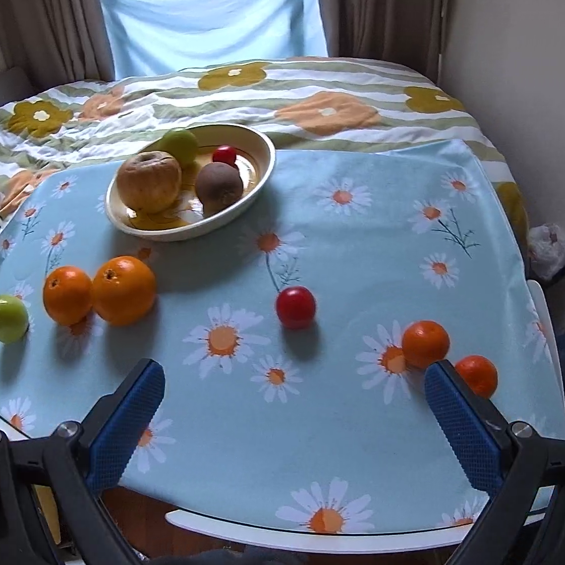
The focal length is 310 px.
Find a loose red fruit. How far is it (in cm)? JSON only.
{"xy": [295, 306], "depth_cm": 22.4}
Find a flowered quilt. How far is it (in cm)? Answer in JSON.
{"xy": [240, 97], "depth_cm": 85.7}
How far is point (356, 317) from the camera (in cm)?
24.4
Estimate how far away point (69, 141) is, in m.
0.847
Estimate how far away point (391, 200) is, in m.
0.316
